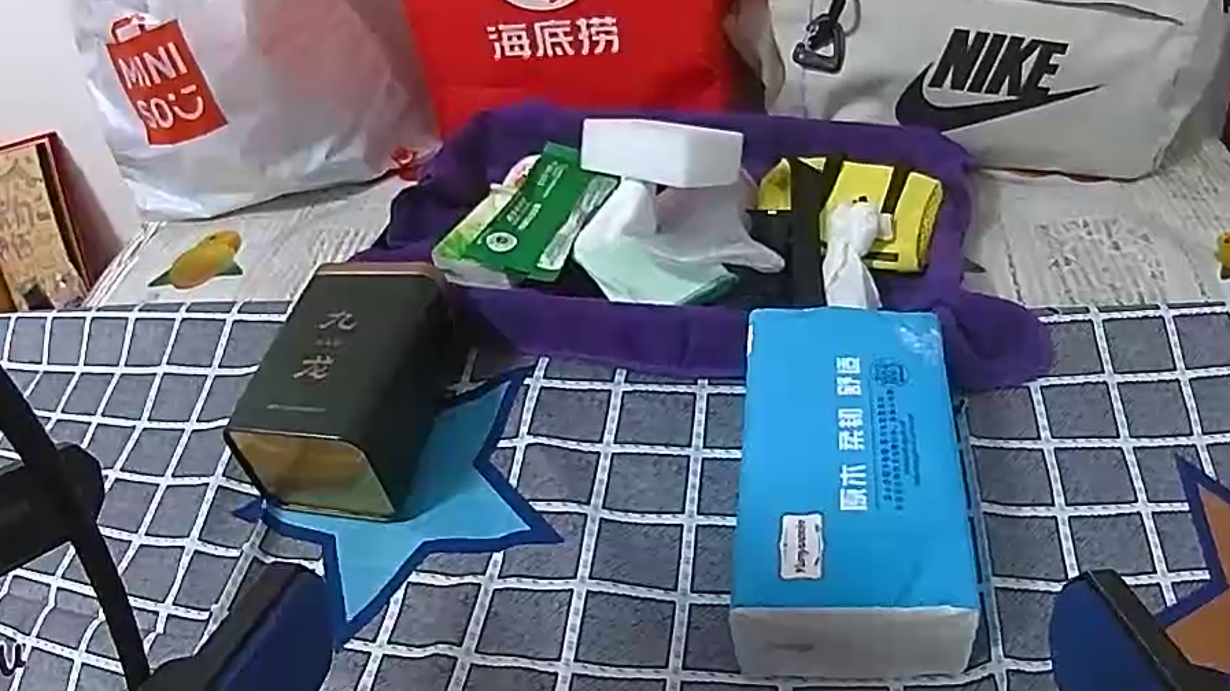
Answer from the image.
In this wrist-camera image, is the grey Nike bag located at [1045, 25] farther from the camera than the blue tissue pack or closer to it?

farther

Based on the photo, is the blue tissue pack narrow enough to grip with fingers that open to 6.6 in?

yes

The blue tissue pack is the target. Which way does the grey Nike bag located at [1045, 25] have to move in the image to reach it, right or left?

left

